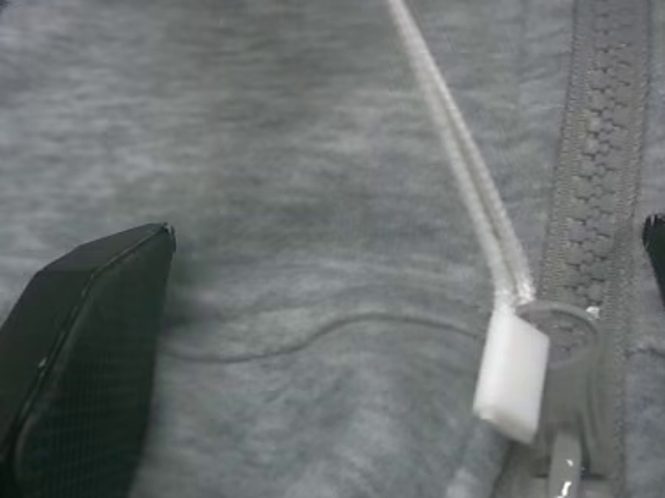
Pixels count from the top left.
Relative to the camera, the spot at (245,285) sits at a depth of 9.8 cm.
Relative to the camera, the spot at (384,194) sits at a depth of 10.0 cm.
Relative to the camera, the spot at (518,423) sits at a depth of 8.1 cm.
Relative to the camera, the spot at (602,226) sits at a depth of 10.2 cm.
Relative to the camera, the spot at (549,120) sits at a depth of 10.5 cm.
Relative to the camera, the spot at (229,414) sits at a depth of 9.4 cm.
